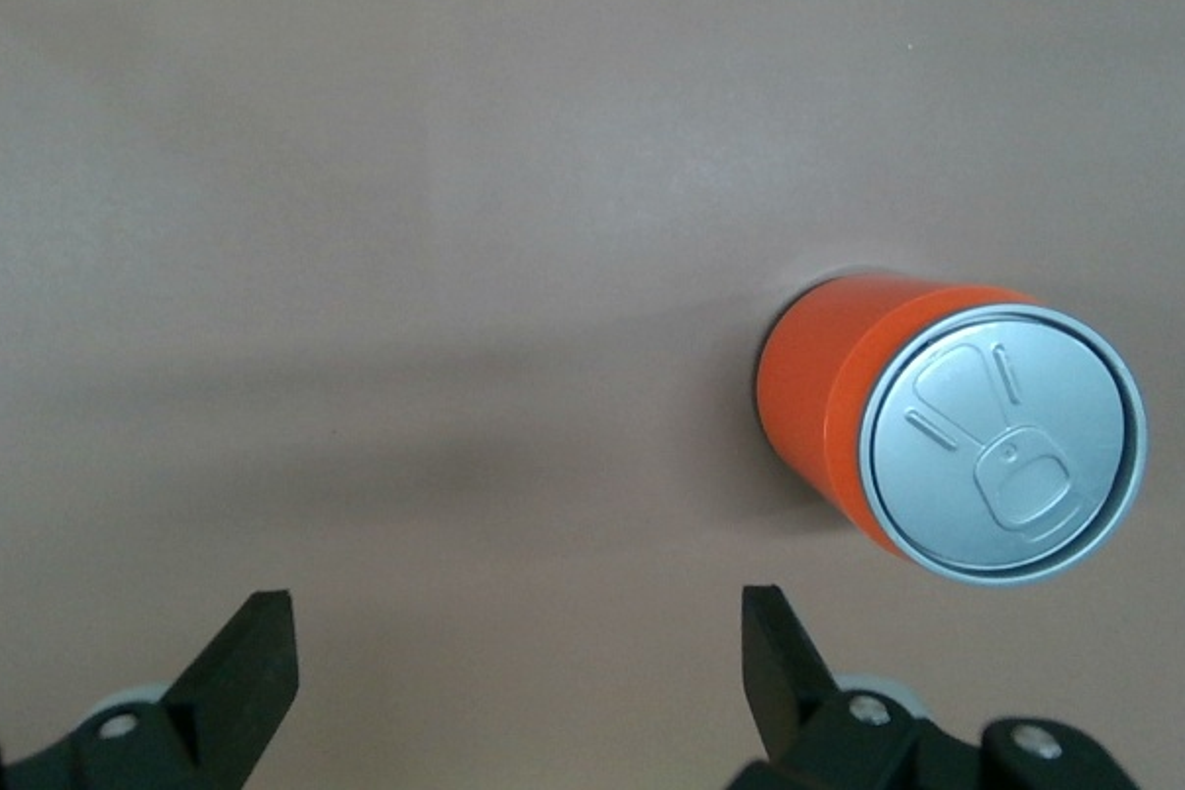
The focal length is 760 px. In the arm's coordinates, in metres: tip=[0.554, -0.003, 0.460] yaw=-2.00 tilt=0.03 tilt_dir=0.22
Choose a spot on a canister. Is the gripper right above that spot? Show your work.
Canister: at (919, 418)
Spot straight below the gripper: (562, 343)
Error right in the picture ≈ 0.207 m
Error up in the picture ≈ -0.022 m
Picture right, in the arm's axes = (cos(yaw), sin(yaw)) = (cos(-2.00), sin(-2.00)) = (-0.416, -0.909)
Picture up, in the arm's axes = (-sin(yaw), cos(yaw)) = (0.909, -0.416)
Move = error right × picture right + error up × picture up = 0.207 × (-0.416, -0.909) + (-0.022) × (0.909, -0.416) = (-0.106, -0.179) m
New position = tip + move = (0.554, -0.003) + (-0.106, -0.179) = (0.448, -0.182) m
Length of the move = √((-0.106)² + (-0.179)²) = 0.208 m
Lined up (within 0.02 m)? 0.208 ≥ 0.02, so no
